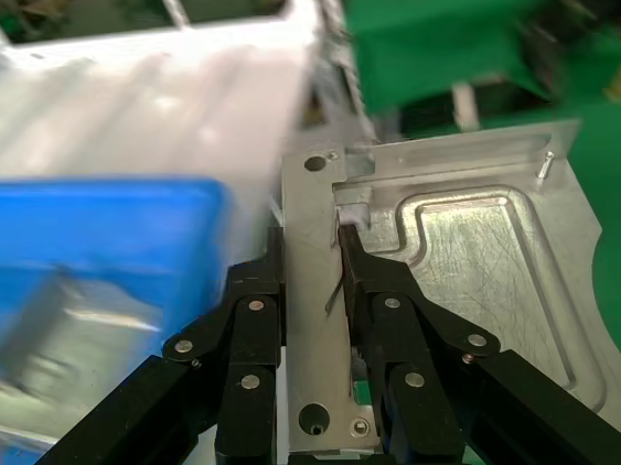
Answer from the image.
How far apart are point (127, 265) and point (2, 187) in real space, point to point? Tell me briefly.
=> The distance is about 108 millimeters.
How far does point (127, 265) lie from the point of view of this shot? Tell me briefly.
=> 368 millimeters.
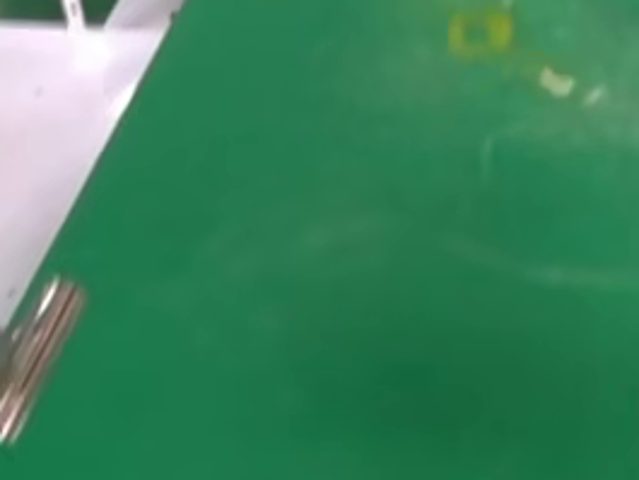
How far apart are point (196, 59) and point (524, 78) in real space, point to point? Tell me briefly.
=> The distance is about 158 millimeters.
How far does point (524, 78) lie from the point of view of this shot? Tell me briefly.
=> 501 millimeters.
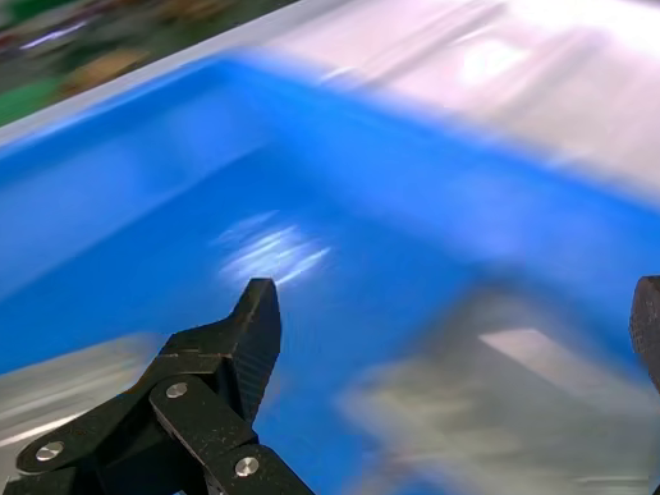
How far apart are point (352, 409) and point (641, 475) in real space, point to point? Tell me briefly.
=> The distance is about 142 millimeters.
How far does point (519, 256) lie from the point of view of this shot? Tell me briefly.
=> 336 millimeters.
